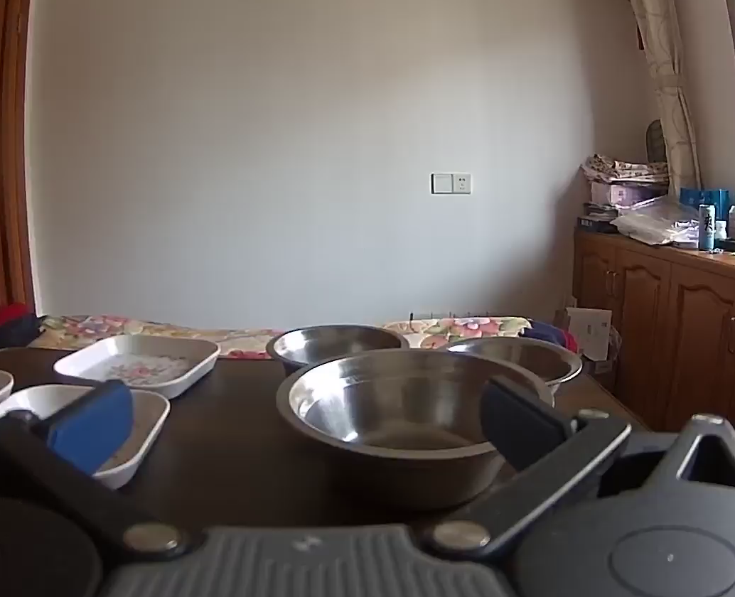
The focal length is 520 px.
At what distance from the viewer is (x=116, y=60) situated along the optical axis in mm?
2103

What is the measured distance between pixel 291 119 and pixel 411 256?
0.798m

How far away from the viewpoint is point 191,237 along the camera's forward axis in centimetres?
227.6

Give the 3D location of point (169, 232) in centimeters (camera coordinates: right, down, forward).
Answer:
(-89.5, -29.4, 226.8)

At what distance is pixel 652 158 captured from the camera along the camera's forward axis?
2181 millimetres

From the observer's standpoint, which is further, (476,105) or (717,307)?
(476,105)

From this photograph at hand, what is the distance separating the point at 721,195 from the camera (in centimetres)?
162.3

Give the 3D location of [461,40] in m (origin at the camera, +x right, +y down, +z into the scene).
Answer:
(0.450, -1.149, 2.161)

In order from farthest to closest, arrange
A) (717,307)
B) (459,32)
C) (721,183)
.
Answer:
(459,32) → (721,183) → (717,307)

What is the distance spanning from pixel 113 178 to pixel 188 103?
0.501m

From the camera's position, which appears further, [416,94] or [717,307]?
[416,94]

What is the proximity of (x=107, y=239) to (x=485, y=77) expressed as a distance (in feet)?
6.264

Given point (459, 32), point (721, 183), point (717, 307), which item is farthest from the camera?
point (459, 32)

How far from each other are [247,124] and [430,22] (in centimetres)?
95.4

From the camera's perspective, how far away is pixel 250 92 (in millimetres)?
2169

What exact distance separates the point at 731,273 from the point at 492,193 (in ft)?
4.006

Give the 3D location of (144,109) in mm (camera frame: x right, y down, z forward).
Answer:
(-1012, -866, 2157)

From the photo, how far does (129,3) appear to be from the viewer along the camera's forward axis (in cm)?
205.2

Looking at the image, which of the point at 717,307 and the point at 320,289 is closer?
the point at 717,307

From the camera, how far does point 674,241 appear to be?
1.637 meters

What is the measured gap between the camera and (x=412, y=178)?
2270mm

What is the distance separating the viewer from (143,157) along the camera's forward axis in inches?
86.54

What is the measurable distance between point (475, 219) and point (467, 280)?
0.273 metres
